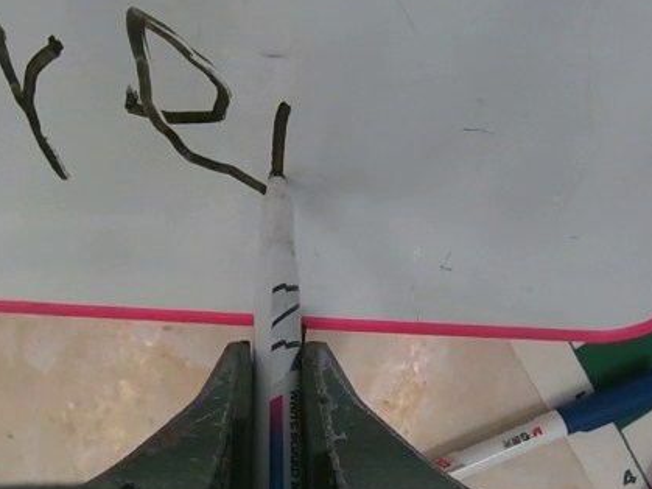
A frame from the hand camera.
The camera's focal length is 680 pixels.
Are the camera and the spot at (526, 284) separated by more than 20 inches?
No.
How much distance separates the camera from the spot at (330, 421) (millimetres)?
93 millimetres.
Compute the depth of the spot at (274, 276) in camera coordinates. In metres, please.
0.148 metres.
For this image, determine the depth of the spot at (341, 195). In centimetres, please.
18.1 centimetres.
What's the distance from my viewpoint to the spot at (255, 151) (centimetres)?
17.0 centimetres.
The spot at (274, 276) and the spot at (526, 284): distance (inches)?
3.8 inches.
